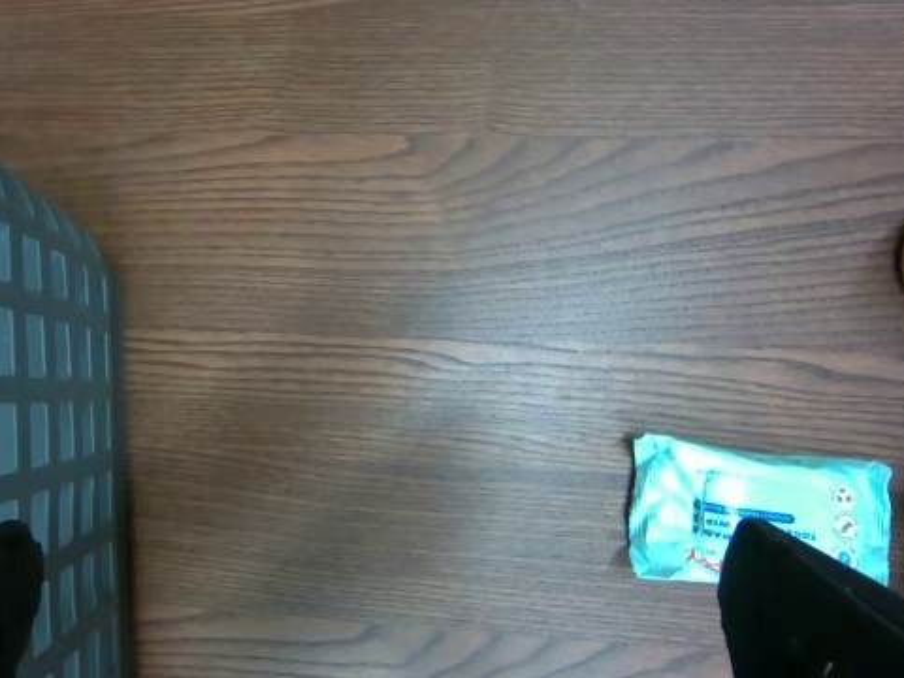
gripper has to go left to reach the wipes pack at pixel (709, 486)? Write 1 for yes and 0 for no. Answer: 0
